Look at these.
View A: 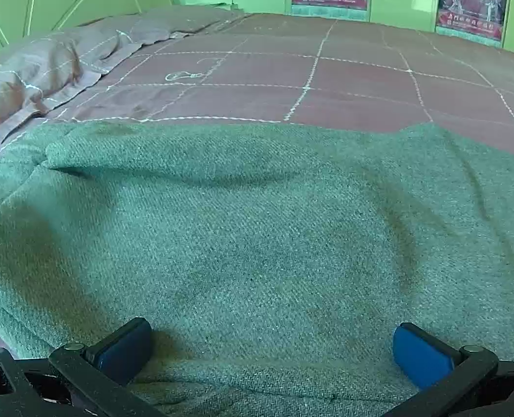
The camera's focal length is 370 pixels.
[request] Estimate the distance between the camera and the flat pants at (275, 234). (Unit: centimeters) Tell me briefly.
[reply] About 18.2 centimetres from the camera.
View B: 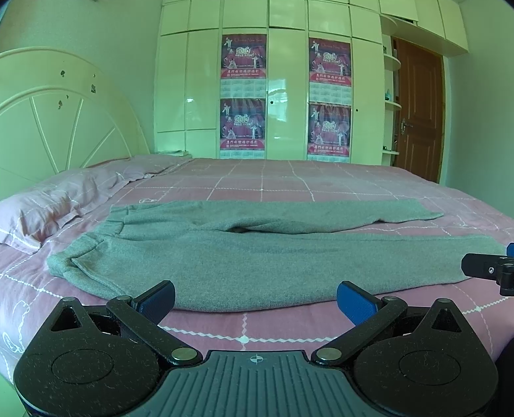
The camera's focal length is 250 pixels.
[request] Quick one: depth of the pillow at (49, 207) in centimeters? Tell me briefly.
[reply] Maybe 47.2 centimetres.
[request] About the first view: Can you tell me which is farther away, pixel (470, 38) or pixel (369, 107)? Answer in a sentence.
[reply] Pixel (470, 38), it's more distant.
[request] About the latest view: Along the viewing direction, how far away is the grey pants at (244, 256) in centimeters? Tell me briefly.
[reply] Close to 36.5 centimetres.
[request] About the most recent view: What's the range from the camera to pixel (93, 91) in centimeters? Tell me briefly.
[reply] 102.6 centimetres.
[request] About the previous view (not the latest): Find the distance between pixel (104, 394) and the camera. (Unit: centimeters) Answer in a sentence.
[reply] I'd say 7.0 centimetres.
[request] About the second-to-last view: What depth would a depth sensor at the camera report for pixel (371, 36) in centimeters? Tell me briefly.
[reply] Close to 86.5 centimetres.
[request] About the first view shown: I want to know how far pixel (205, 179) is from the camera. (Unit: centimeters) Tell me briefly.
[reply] Roughly 20.8 centimetres.
